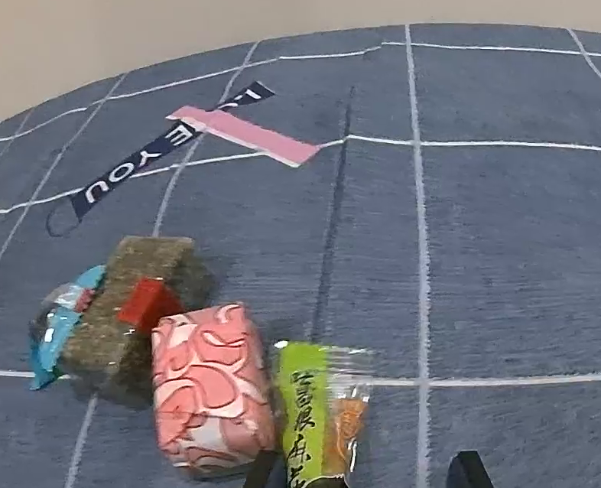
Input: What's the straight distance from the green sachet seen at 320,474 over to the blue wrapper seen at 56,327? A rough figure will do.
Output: approx 4 in
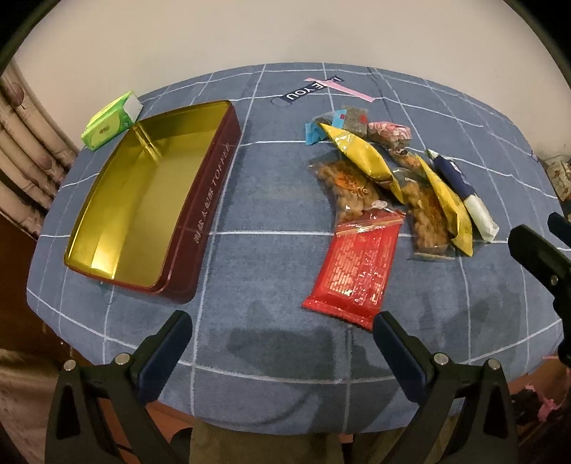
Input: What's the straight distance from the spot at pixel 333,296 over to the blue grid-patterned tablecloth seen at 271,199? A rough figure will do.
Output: approx 4 in
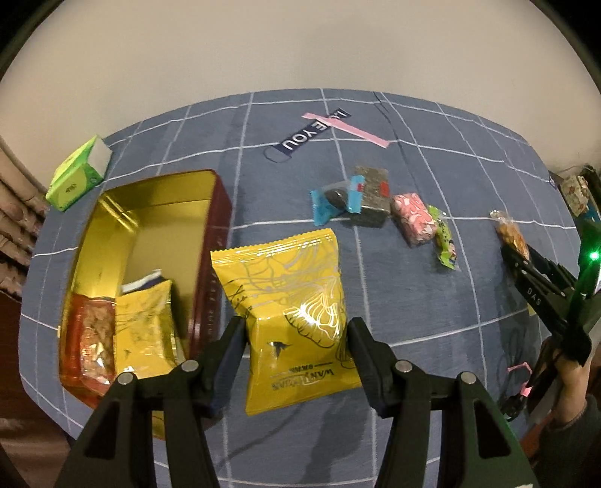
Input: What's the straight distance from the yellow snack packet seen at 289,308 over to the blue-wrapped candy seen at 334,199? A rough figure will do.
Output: approx 5 in
